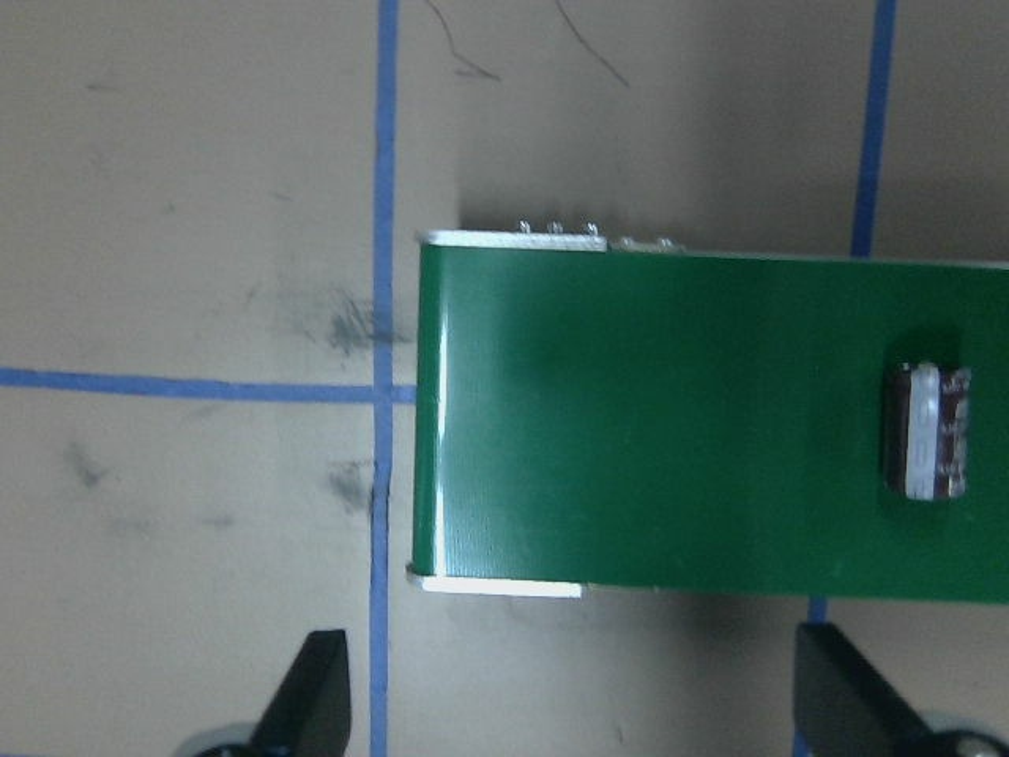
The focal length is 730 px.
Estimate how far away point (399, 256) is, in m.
0.38
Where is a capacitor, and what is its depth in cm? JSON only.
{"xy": [926, 406], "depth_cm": 28.2}
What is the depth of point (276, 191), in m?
0.39
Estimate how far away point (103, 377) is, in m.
0.40
